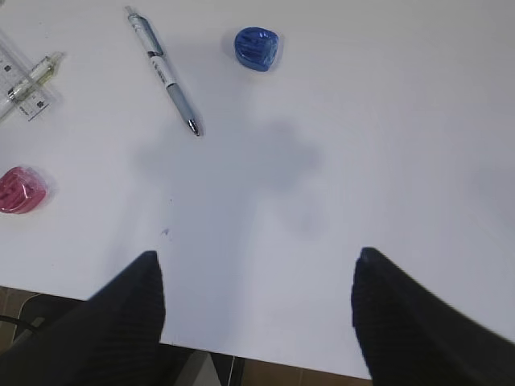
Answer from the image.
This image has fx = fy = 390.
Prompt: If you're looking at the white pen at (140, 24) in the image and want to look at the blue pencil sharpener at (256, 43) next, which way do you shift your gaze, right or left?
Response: Right

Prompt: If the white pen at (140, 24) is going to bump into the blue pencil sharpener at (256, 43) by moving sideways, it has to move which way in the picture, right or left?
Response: Right

